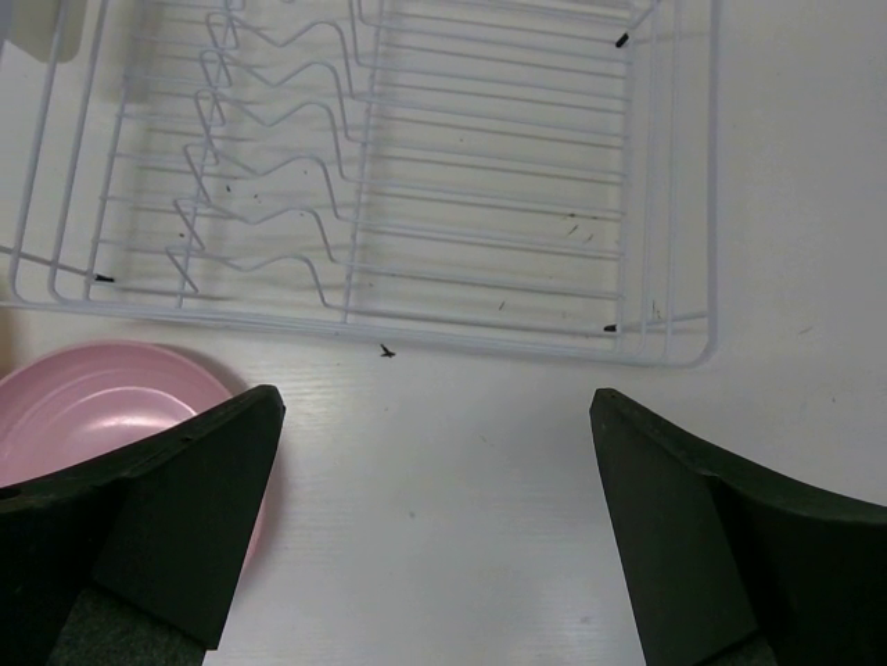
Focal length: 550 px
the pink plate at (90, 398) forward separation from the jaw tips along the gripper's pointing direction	11.2 cm
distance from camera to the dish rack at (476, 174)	41.0 cm
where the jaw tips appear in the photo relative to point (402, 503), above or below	above
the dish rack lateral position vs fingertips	right by 1.9 cm
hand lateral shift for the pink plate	left by 23.8 cm
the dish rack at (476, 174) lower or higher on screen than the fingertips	higher
